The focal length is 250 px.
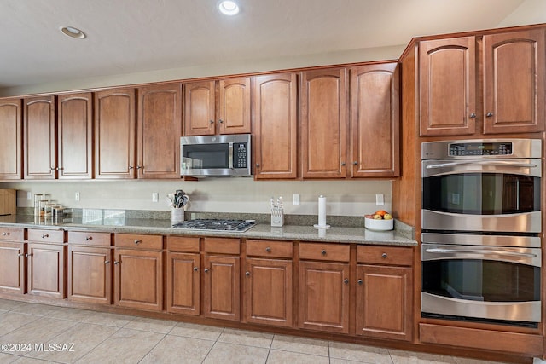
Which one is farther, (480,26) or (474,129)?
(480,26)

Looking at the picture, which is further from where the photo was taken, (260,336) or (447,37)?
(260,336)

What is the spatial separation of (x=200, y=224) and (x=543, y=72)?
2950mm

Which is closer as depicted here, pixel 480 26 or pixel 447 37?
pixel 447 37

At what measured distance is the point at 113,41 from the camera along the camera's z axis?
7.89 ft

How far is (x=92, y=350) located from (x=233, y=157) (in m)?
1.94

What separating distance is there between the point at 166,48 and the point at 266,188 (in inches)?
69.1

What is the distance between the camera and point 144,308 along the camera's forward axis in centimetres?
239

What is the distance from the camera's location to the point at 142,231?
2.39 metres

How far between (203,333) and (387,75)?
2781 mm

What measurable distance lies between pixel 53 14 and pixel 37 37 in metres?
0.51

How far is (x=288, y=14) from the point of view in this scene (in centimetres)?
203

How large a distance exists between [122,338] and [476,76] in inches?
137

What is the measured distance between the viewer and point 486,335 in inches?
70.8

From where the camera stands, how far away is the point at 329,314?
205 cm

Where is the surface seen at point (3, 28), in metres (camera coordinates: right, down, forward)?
(-2.34, -1.33, 2.19)

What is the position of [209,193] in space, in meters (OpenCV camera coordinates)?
(-0.74, 0.14, 2.94)

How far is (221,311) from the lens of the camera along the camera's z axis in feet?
7.37

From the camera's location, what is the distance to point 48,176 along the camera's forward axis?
294cm

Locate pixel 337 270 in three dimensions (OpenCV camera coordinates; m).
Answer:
(0.52, 0.72, 2.04)

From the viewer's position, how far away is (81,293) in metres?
2.54
